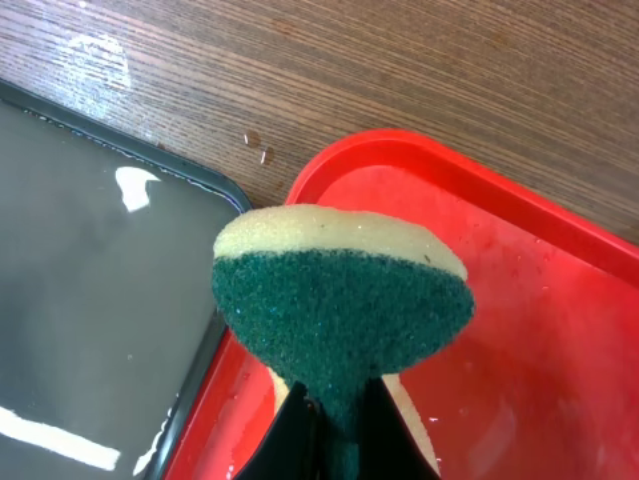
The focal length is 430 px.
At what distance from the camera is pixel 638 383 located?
22.6 centimetres

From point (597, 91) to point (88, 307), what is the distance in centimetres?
27.4

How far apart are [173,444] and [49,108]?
0.162 m

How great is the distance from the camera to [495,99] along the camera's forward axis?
0.214 metres

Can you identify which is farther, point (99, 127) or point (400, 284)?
point (99, 127)

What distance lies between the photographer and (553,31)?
215mm

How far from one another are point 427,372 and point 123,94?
19.7 centimetres

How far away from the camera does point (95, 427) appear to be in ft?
0.669

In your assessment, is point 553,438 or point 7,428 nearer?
point 7,428

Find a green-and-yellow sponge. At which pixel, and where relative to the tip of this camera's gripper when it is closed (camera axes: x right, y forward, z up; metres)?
[341, 307], offset (0.000, -0.012, 0.021)

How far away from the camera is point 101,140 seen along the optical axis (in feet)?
0.651

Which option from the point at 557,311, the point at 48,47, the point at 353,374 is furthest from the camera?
the point at 557,311

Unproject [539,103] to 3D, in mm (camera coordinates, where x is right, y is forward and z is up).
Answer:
(114, 216, 70)

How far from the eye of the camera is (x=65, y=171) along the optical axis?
0.198m

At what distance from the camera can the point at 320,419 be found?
0.081m

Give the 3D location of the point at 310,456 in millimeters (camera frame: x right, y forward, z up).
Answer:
(-1, 70, -35)

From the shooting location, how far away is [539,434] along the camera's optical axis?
22.3 cm

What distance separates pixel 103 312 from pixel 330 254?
159 millimetres
